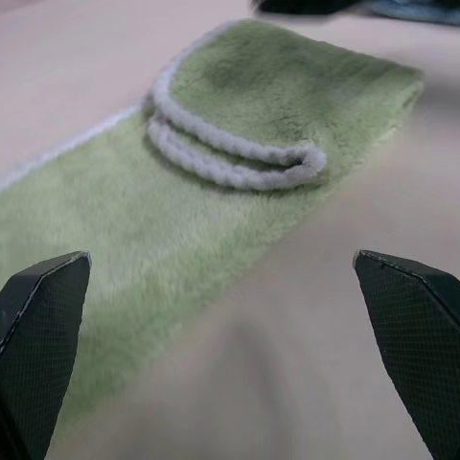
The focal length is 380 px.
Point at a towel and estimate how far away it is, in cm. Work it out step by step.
Pixel: (259, 101)
Edge pixels: (158, 77), (372, 144)
Size in pixels = sqrt((372 - 158)^2 + (144 - 77)^2) = 224 px
Actual size ≈ 12.9 cm
Distance = focal length * actual size / size in pixels = 380 * 12.9 / 224 = 21.9 cm
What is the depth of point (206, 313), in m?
0.14
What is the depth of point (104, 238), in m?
0.16
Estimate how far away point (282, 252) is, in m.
0.15
